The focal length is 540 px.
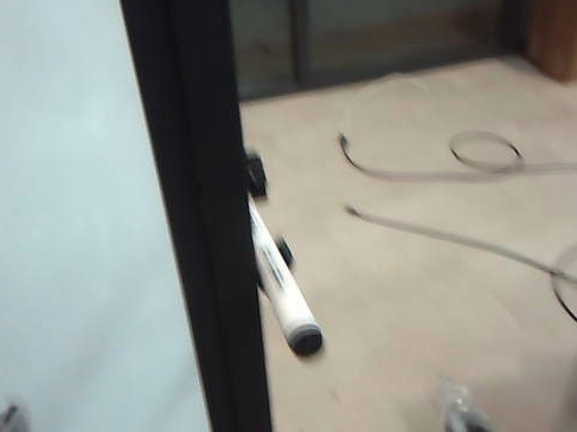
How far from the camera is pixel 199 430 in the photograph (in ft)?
1.09

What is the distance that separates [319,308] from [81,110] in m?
1.25

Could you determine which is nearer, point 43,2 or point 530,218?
point 43,2

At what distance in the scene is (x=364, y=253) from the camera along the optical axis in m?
1.57

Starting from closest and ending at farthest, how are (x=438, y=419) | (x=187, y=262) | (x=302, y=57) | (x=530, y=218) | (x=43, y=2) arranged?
(x=43, y=2) < (x=187, y=262) < (x=438, y=419) < (x=530, y=218) < (x=302, y=57)

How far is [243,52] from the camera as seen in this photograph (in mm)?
2316

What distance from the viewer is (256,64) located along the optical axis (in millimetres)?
2362

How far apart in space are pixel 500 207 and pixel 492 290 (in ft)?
1.30

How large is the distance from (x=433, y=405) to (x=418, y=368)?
9.7 centimetres

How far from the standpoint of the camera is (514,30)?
2.58 metres

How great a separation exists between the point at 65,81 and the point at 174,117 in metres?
0.04

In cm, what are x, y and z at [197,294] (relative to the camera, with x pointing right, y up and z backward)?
(-4.5, -3.9, -26.7)

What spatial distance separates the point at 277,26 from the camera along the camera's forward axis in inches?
90.29

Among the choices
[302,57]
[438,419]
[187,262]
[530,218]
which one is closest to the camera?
[187,262]

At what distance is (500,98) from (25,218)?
7.991ft

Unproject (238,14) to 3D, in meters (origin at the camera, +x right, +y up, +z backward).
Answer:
(-0.206, 0.836, -2.218)

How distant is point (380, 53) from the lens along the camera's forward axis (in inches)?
98.36

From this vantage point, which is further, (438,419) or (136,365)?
(438,419)

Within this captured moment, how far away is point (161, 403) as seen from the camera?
30.8cm

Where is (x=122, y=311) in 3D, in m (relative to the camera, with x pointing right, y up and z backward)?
(-0.081, -0.047, -0.265)

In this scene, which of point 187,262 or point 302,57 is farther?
point 302,57

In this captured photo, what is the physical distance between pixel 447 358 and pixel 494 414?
6.37 inches

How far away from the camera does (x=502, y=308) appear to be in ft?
4.52
